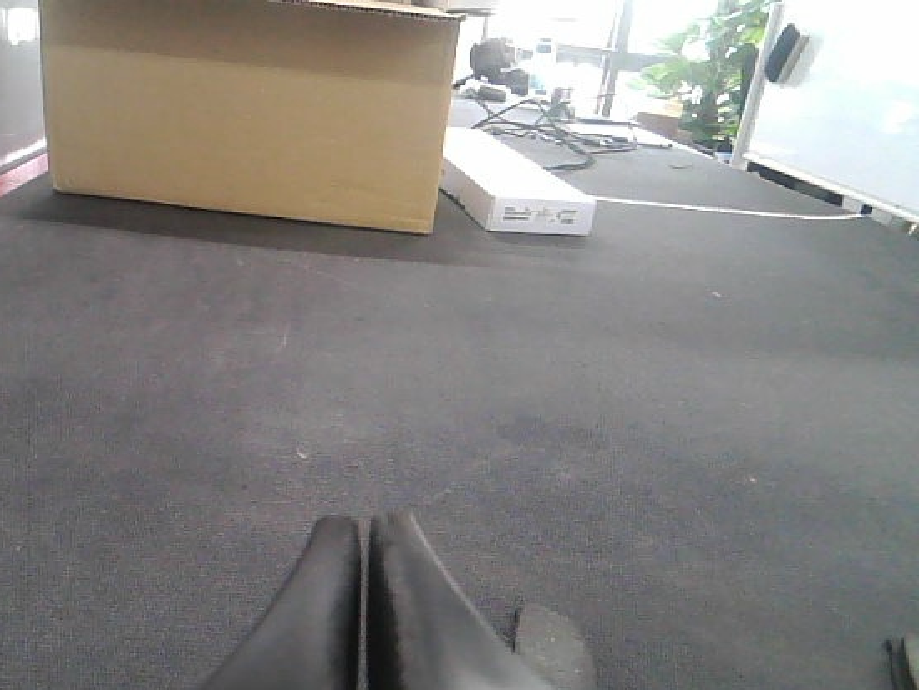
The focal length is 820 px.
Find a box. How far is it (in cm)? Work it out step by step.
Pixel: (301, 109)
Edge pixels: (43, 76), (445, 122)
Size in the image = √((445 - 43)² + (122 - 76)²) = 405 px
True size ≈ 44.8 cm
Distance from the camera = focal length · true size / size in the image = 820 · 44.8 / 405 = 90.7 cm
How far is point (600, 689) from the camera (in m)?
0.340
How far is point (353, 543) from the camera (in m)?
0.112
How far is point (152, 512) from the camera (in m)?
0.420
